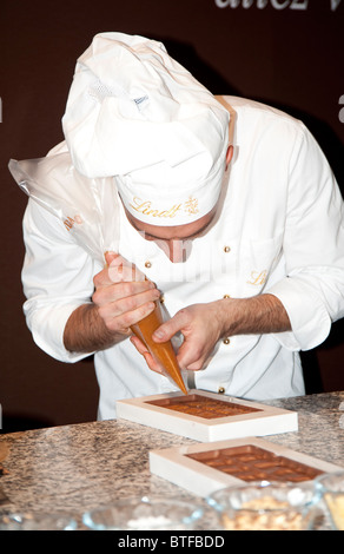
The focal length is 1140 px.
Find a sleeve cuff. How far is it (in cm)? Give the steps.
Position in the image: (302, 315)
Edges: (286, 277), (311, 348)
Span in the image = sqrt((311 - 286)^2 + (348 - 277)^2) = 75 px
True span ≈ 12.8 cm
Distance from the camera = focal length * true span / span in the image = 1140 * 12.8 / 75 = 194.6 cm
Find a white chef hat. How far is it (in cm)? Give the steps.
Position in the image: (147, 130)
Edges: (91, 45), (202, 215)
Span in the image = sqrt((202 - 91)^2 + (215 - 45)^2) = 203 px
True span ≈ 30.1 cm
Distance from the camera = focal length * true span / span in the image = 1140 * 30.1 / 203 = 169.0 cm
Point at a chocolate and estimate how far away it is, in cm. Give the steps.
Position in the image: (256, 465)
Edges: (187, 454), (319, 474)
Span in the image = sqrt((319 - 187)^2 + (474 - 454)^2) = 134 px
True span ≈ 16.6 cm
Distance from the camera = focal length * true span / span in the image = 1140 * 16.6 / 134 = 141.2 cm
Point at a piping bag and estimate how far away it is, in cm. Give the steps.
Position in the image: (88, 224)
Edges: (44, 158), (185, 391)
Span in the image = sqrt((185 - 44)^2 + (391 - 158)^2) = 272 px
True span ≈ 43.2 cm
Distance from the camera = focal length * true span / span in the image = 1140 * 43.2 / 272 = 181.1 cm
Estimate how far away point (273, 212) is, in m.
2.063
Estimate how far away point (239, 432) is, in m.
1.574
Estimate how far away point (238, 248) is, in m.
2.061
